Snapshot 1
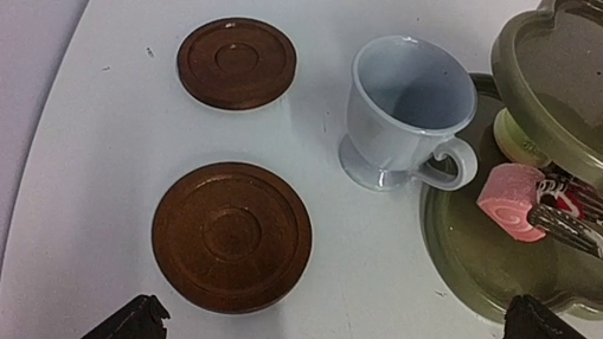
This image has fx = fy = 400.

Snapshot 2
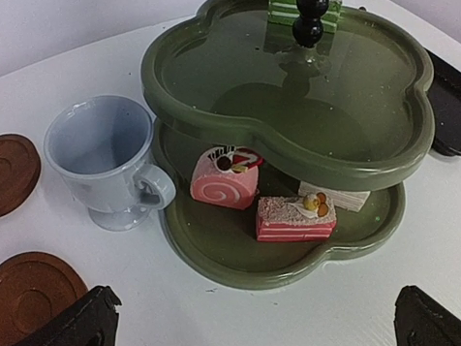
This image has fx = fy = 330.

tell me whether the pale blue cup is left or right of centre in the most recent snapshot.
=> left
